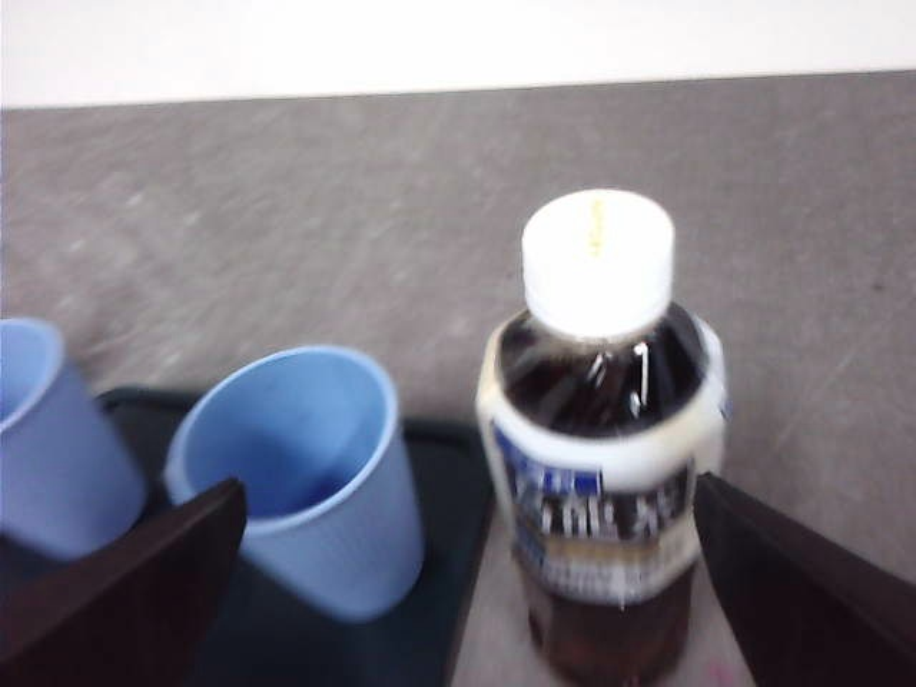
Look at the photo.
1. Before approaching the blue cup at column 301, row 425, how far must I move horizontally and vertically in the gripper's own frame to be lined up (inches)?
2.9 to the left, 2.5 down
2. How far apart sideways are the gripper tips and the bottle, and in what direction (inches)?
1.1 to the right
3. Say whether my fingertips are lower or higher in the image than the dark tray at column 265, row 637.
higher
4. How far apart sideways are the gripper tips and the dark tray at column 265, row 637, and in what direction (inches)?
3.6 to the left
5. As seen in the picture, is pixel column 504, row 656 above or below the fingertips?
below
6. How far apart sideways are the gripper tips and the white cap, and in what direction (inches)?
1.0 to the right
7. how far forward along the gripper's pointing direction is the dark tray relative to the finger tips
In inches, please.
4.6
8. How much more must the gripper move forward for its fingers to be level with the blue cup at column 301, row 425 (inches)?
5.7
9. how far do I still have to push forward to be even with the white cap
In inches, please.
1.0
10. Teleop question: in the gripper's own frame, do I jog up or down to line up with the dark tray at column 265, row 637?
down
